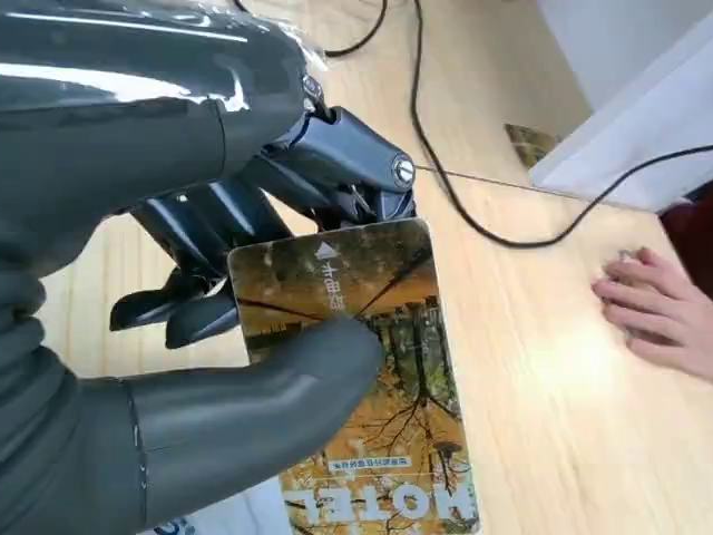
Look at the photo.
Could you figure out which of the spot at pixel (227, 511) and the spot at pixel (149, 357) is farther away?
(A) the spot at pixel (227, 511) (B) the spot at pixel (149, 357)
(B) the spot at pixel (149, 357)
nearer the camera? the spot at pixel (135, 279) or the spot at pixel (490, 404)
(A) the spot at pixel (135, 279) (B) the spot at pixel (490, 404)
(A) the spot at pixel (135, 279)
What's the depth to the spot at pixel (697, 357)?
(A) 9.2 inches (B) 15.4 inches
(B) 15.4 inches
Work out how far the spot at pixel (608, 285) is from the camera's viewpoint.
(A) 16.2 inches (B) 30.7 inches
(A) 16.2 inches
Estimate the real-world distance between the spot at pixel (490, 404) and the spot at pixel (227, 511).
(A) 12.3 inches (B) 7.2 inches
(B) 7.2 inches
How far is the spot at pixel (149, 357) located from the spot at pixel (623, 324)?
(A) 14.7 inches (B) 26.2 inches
(A) 14.7 inches
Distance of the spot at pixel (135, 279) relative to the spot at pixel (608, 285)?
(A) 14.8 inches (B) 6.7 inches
(A) 14.8 inches
